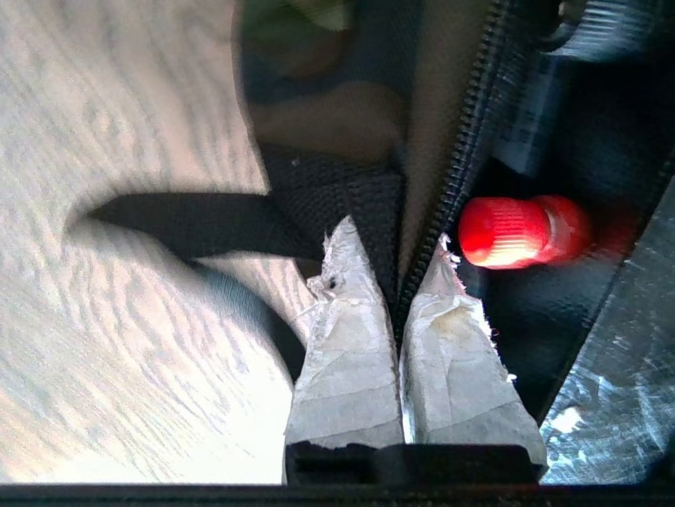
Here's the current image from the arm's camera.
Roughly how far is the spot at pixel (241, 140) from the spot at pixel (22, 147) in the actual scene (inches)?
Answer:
About 6.1 inches.
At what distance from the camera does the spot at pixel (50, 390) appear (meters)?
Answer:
About 0.440 meters.
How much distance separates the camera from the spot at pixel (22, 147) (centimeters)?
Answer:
About 31.6 centimeters.
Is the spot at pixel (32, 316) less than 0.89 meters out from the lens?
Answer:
Yep.
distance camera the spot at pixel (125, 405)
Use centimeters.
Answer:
About 44.7 centimeters.
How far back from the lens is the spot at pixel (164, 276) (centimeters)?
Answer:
About 36.4 centimeters.
